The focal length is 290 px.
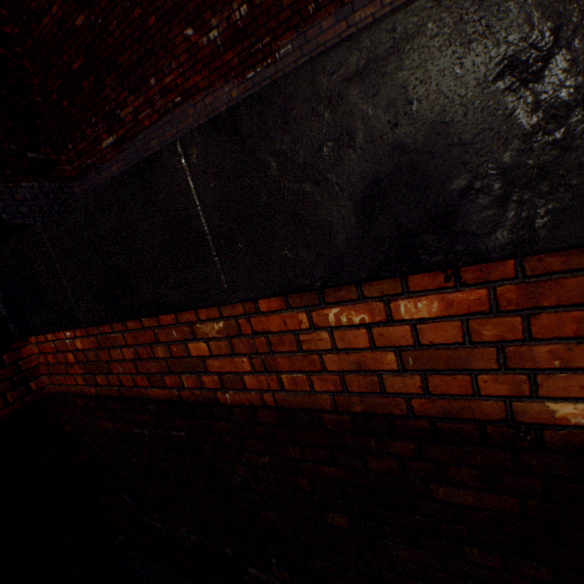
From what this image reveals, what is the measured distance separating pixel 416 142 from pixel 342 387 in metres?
0.93

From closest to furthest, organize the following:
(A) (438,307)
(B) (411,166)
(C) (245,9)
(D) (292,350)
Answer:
(B) (411,166) → (A) (438,307) → (D) (292,350) → (C) (245,9)

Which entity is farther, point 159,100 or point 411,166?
point 159,100

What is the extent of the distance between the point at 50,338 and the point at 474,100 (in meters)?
2.96

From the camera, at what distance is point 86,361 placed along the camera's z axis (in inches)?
85.2

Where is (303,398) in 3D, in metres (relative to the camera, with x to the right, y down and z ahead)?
(0.05, 0.49, 1.34)

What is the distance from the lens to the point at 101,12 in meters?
3.83

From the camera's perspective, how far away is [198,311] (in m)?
1.48

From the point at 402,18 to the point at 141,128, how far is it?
445 centimetres

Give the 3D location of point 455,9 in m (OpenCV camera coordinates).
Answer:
(0.39, -0.67, 0.69)

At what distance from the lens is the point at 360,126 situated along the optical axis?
2.79ft

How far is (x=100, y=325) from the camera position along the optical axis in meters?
1.80

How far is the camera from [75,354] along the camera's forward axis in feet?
7.23

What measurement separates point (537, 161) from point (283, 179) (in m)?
0.69

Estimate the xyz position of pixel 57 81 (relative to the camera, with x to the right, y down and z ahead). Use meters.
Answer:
(-3.68, -3.29, 4.57)

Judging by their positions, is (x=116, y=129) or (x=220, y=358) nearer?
(x=220, y=358)

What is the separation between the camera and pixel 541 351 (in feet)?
2.88

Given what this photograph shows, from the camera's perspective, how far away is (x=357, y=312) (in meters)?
1.10

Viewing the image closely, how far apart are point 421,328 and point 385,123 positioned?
2.16 feet

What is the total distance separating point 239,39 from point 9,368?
3865 millimetres

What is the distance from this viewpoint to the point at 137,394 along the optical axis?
1984 millimetres

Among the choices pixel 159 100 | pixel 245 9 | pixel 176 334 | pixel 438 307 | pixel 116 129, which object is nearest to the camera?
pixel 438 307

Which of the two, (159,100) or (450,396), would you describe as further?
(159,100)
